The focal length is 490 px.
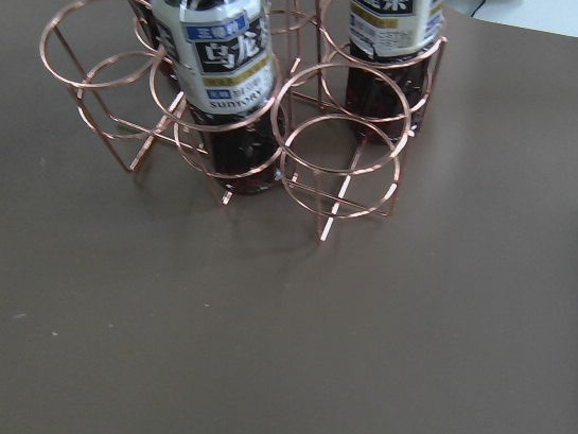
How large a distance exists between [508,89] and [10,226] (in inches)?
17.86

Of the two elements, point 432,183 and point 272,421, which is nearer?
point 272,421

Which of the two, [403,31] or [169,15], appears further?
[403,31]

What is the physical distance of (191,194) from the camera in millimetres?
422

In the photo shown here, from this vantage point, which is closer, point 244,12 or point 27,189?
point 244,12

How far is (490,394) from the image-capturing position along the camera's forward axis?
341 millimetres

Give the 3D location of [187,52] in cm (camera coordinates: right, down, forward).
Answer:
(-5.7, -9.2, 27.9)

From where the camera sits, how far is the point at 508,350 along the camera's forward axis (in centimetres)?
35.2

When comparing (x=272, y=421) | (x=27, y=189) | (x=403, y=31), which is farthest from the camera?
(x=27, y=189)

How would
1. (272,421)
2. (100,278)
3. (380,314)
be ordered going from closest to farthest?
(272,421)
(380,314)
(100,278)

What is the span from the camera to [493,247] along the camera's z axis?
386 mm

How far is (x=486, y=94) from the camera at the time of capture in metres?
0.447

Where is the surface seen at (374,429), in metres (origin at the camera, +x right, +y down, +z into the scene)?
(0.059, 0.146, 0.337)

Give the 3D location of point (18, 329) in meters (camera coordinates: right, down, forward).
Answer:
(-0.206, 0.086, 0.382)

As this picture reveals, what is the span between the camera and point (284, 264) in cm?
39.1

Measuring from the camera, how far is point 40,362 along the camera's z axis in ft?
1.217

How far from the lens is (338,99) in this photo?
0.456m

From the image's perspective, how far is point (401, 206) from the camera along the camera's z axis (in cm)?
40.5

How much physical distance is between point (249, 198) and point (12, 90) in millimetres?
263

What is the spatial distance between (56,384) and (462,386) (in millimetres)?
292

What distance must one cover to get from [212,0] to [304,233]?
0.649 ft

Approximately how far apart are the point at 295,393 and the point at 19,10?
48.0 cm

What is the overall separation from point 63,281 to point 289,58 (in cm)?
27.8
